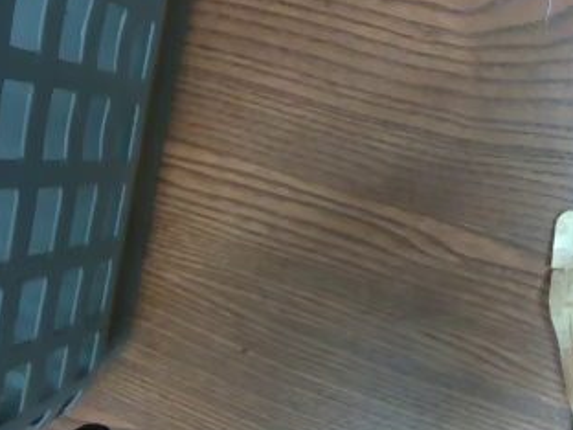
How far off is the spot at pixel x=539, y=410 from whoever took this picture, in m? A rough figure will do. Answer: 0.27
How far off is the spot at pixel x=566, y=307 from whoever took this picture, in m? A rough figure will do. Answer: 0.25
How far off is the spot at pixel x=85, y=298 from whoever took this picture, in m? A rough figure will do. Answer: 0.29
